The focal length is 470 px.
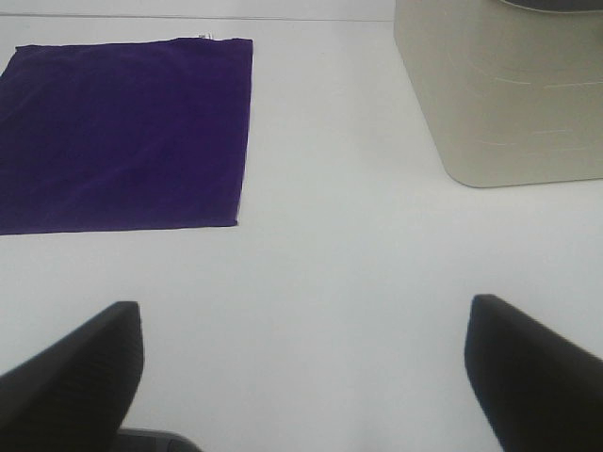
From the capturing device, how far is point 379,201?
45.5 centimetres

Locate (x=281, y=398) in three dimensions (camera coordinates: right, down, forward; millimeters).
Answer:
(-15, 135, 339)

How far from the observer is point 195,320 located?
0.38m

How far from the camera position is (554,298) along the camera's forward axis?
0.39 m

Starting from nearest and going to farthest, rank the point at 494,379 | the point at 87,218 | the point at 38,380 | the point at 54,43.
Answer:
the point at 38,380
the point at 494,379
the point at 87,218
the point at 54,43

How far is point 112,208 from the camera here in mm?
448

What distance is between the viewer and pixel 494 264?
0.41m

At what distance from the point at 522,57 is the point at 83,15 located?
2.006 feet

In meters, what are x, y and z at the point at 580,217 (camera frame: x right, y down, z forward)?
(0.259, 0.007, 0.443)

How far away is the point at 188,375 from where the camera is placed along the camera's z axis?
350 mm

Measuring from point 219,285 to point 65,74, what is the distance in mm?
363

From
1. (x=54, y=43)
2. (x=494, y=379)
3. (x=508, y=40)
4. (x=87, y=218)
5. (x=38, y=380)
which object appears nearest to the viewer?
(x=38, y=380)

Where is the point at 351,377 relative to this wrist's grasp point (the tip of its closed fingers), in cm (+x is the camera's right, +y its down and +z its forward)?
(3.7, 9.2, 22.8)

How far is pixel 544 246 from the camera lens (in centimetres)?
42.2

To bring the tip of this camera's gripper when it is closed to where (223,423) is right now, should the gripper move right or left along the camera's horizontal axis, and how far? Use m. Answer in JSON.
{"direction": "left", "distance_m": 0.054}

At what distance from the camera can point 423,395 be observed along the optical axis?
34.0cm

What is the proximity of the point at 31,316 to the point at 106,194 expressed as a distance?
0.429ft

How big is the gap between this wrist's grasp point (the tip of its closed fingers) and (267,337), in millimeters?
258

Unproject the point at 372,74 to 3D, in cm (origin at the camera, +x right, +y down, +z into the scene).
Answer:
(8.8, -16.8, 58.8)

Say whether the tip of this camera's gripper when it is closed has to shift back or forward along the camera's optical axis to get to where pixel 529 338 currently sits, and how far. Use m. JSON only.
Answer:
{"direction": "back", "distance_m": 0.026}

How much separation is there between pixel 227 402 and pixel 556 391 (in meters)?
0.29

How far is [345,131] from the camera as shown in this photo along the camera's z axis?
20.47 inches

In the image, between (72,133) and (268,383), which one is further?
(72,133)

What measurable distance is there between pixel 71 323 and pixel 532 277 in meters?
0.38

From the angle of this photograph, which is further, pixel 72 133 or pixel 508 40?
pixel 72 133

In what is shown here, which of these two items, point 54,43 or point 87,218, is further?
point 54,43

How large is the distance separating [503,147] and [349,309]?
0.20m
